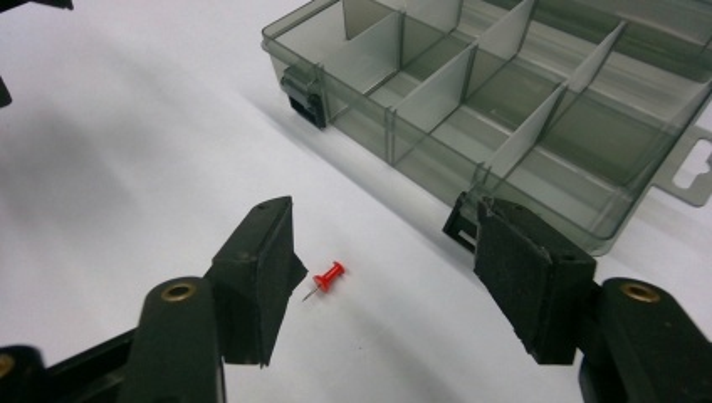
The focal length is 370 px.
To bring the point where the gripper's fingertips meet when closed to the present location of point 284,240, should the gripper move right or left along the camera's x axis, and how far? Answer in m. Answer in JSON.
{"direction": "left", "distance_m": 0.025}

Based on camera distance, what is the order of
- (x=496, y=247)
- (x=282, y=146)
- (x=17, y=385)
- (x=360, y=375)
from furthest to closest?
1. (x=282, y=146)
2. (x=360, y=375)
3. (x=496, y=247)
4. (x=17, y=385)

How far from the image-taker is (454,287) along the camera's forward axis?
160 millimetres

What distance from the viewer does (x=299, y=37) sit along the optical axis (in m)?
0.220

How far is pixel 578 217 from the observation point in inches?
6.82

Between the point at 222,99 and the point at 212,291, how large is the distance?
7.82 inches

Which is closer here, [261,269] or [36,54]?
[261,269]

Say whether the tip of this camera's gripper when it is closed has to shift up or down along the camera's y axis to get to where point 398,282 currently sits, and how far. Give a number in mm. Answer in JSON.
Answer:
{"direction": "down", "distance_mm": 30}

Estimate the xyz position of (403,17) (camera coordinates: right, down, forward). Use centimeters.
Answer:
(2.7, -10.2, 20.3)

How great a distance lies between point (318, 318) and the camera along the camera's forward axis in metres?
0.156

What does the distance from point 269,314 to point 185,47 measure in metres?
0.262

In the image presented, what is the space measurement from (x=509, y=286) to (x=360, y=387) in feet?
0.288

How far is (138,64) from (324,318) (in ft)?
0.759

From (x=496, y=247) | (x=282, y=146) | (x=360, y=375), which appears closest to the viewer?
(x=496, y=247)

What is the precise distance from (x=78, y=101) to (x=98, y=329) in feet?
0.545

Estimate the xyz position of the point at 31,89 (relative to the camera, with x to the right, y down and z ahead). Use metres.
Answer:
(-0.226, -0.077, 0.252)

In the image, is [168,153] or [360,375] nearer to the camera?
[360,375]

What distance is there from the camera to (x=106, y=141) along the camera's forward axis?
0.725 ft

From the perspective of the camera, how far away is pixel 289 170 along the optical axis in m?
0.200

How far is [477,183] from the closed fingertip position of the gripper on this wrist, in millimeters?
55

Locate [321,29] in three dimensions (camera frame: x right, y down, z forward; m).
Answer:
(-0.021, -0.109, 0.231)

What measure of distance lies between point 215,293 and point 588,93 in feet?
0.774

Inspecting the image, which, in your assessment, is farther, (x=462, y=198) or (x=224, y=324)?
(x=462, y=198)

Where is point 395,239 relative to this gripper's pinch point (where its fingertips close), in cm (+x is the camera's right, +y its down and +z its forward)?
(1.0, 1.2, 6.2)

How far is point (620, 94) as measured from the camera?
212 millimetres

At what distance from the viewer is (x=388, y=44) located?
0.214 meters

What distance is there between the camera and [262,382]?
0.471 feet
